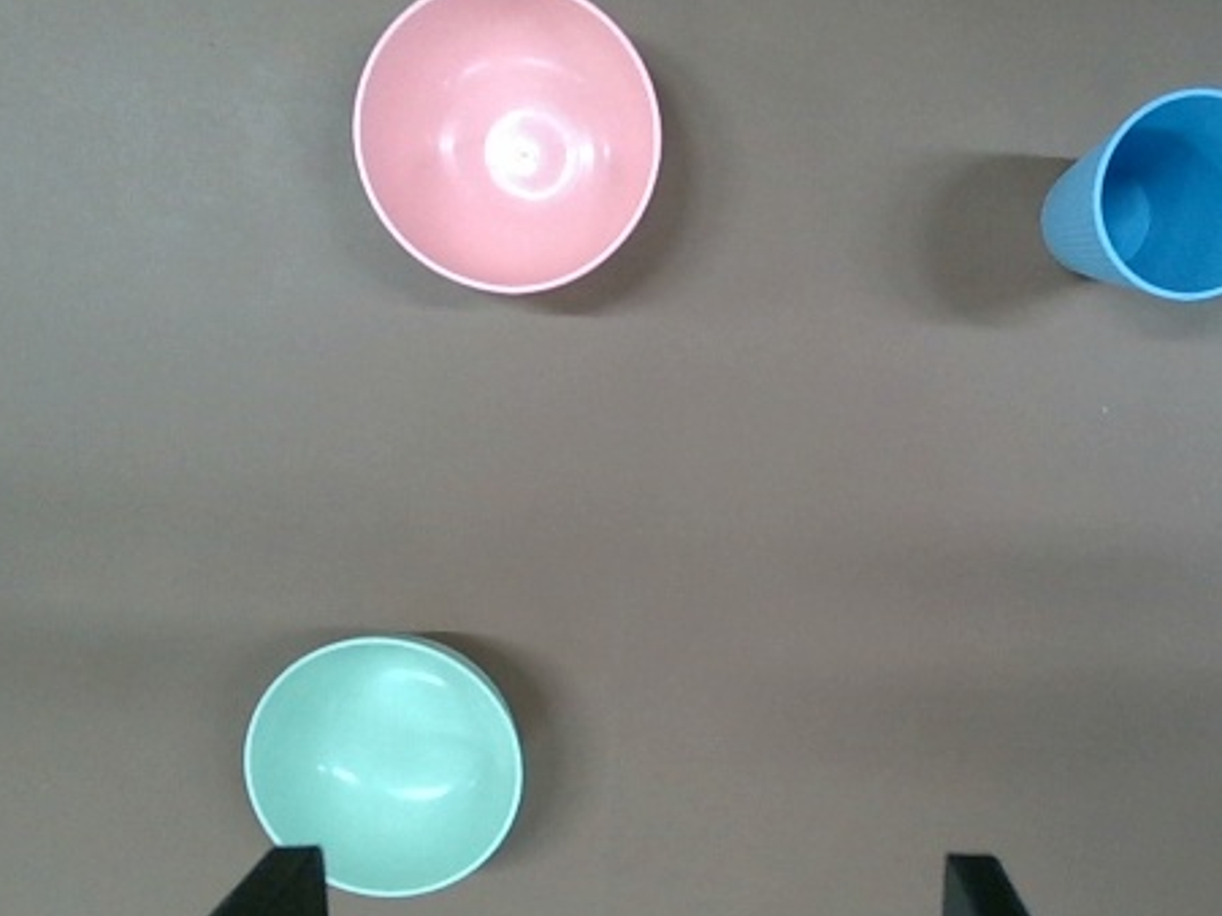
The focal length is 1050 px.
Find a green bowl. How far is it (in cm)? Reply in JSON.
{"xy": [386, 746], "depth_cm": 55.7}
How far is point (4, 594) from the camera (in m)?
0.55
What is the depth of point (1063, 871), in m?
0.58
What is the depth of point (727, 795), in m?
0.57
